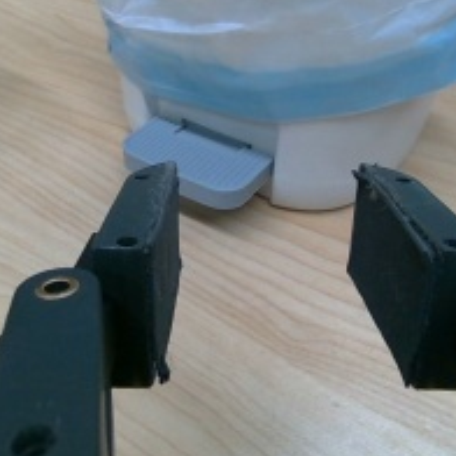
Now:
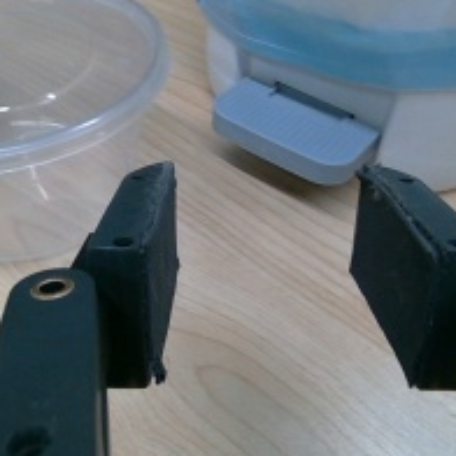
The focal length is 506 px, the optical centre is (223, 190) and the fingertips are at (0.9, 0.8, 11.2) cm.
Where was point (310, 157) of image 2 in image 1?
[209, 184]
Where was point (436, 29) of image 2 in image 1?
[293, 68]
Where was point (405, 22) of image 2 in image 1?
[268, 64]
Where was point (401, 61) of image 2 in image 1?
[273, 97]
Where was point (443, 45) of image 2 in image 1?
[302, 82]
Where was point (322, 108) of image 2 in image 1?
[222, 140]
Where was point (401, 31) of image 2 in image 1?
[266, 72]
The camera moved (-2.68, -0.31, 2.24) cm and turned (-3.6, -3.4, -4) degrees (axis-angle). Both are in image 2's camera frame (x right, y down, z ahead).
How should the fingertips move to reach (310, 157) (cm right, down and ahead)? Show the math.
In image 1: (209, 184)
Lens distortion: small
Without the rotation = (209, 184) rotated by (3.6, 3.4, 4) degrees = (241, 152)
Parallax in x = 241 − 310 = -69 px
Pixels from centre = 241 − 223 = 18 px
Depth = (focal length × move right − pixels from centre × move ahead) ÷ parallax = (506 × (-2.68) − 18 × 2.24) ÷ (-69) = (-1356.08 − 40.32) ÷ (-69) = -1396.4 ÷ (-69) = 20.2 cm
Right of the camera = (x − centre x) × depth ÷ focal length = (310 − 223) × 20.2 ÷ 506 = 3.5 cm
Down from the camera = (y − centre y) × depth ÷ focal length = (157 − 190) × 20.2 ÷ 506 = -1.3 cm
From the fingertips = (right, down, depth) − fingertips = (3.5, -1.3, 20.2) − (0.9, 0.8, 11.2) = (2.6, -2.1, 9.0) cm
Would closing now pinch that exact spot? no
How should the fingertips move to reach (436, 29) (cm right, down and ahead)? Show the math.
In image 1: (293, 68)
Lens distortion: small
Without the rotation = (293, 68) rotated by (3.6, 3.4, 4) degrees = (335, 39)
Parallax in x = 335 − 436 = -101 px
Pixels from centre = 335 − 223 = 112 px
Depth = (focal length × move right − pixels from centre × move ahead) ÷ parallax = (506 × (-2.68) − 112 × 2.24) ÷ (-101) = (-1356.08 − 250.88) ÷ (-101) = -1606.96 ÷ (-101) = 15.9 cm
Right of the camera = (x − centre x) × depth ÷ focal length = (436 − 223) × 15.9 ÷ 506 = 6.7 cm
Down from the camera = (y − centre y) × depth ÷ focal length = (29 − 190) × 15.9 ÷ 506 = -5.1 cm
From the fingertips = (right, down, depth) − fingertips = (6.7, -5.1, 15.9) − (0.9, 0.8, 11.2) = (5.8, -5.9, 4.7) cm
Would closing now pinch that exact spot? no
